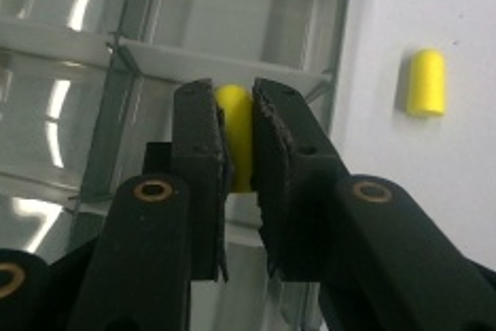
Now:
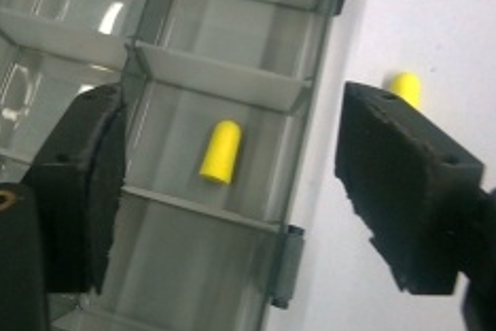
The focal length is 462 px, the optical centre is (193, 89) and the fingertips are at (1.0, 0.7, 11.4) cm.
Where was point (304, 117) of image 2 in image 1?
[326, 109]
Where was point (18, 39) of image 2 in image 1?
out of view
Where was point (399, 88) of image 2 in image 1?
[420, 67]
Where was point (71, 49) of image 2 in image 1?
[42, 48]
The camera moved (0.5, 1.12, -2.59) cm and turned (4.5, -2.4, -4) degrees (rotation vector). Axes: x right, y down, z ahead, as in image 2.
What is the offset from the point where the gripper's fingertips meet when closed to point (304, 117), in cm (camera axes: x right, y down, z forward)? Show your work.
Match in image 1: (326, 109)
Lens distortion: small
With the camera's turn undone = (326, 109) rotated by (-4.5, 2.4, 4) degrees = (345, 156)
Disparity in x = 345 - 304 = 41 px
Pixels from centre = 345 - 193 = 152 px
Depth = (focal length * move right - pixels from centre * move ahead) / disparity = (462 * 0.5 - 152 * (-2.59)) / 41 = (231 - (-393.68)) / 41 = 624.68 / 41 = 15.2 cm
Right of the camera = (x - centre x) * depth / focal length = (304 - 193) * 15.2 / 462 = 3.7 cm
Down from the camera = (y - centre y) * depth / focal length = (117 - 89) * 15.2 / 462 = 0.9 cm
Offset = (right, down, depth) - fingertips = (3.7, 0.9, 15.2) - (1.0, 0.7, 11.4) = (2.7, 0.2, 3.8) cm
Between the fingers? no
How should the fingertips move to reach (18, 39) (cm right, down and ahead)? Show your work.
Match in image 1: out of view, so can't triangulate
Depth ~ 19.6 cm
Right of the camera = (x - centre x) * depth / focal length = (18 - 193) * 19.6 / 462 = -7.4 cm
Down from the camera = (y - centre y) * depth / focal length = (39 - 89) * 19.6 / 462 = -2.1 cm
Offset = (right, down, depth) - fingertips = (-7.4, -2.1, 19.6) - (1.0, 0.7, 11.4) = (-8.4, -2.8, 8.2) cm
Between the fingers? no
